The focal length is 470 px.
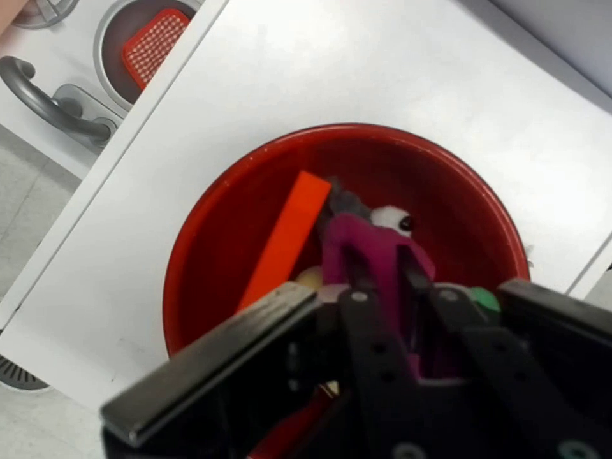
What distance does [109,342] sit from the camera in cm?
25.3

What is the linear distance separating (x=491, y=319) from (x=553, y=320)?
1.4 centimetres

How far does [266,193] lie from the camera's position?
21.8 centimetres

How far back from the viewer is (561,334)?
11.1cm

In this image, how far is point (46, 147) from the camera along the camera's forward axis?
616 millimetres

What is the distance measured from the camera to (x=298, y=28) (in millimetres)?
242

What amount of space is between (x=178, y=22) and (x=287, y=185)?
1.651 feet

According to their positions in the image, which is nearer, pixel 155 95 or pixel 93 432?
pixel 155 95

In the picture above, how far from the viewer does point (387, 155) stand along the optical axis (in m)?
0.21

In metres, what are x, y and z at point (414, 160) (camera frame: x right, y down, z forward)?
(0.048, -0.031, 0.209)

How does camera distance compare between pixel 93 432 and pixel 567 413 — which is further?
pixel 93 432

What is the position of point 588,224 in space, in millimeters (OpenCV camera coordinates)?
(157, -3, 262)

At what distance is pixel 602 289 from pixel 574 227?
3.524ft

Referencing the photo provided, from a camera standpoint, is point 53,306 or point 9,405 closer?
point 53,306

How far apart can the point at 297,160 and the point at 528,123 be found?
0.13 meters

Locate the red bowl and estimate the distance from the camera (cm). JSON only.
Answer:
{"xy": [455, 182], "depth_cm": 20.9}

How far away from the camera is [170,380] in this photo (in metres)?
0.09

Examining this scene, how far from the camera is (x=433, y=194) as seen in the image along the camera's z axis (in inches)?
8.69
